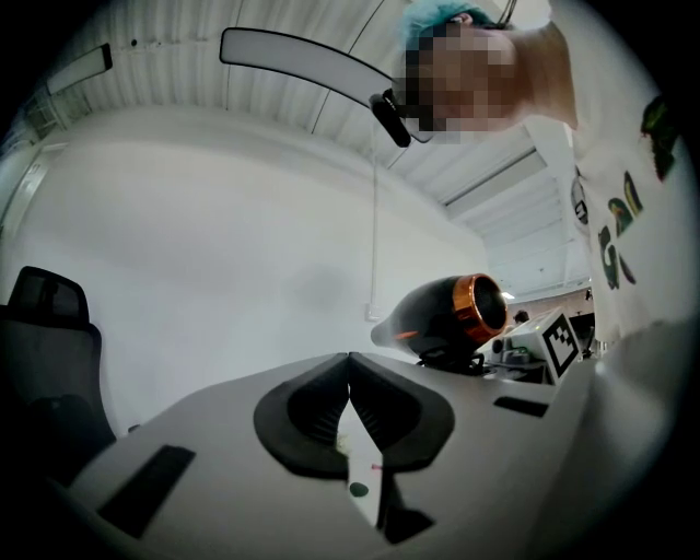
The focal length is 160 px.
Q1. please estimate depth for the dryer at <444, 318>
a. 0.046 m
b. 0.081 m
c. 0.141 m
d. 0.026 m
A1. c

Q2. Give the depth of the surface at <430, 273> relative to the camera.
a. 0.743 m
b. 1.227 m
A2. b

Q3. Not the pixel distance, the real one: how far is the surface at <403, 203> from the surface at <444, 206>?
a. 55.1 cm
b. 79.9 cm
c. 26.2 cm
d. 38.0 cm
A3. b

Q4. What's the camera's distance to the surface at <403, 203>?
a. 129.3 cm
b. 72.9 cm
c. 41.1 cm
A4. a

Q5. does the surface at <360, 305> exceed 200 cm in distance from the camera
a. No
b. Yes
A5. a

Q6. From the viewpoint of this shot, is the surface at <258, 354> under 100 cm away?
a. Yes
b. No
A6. a

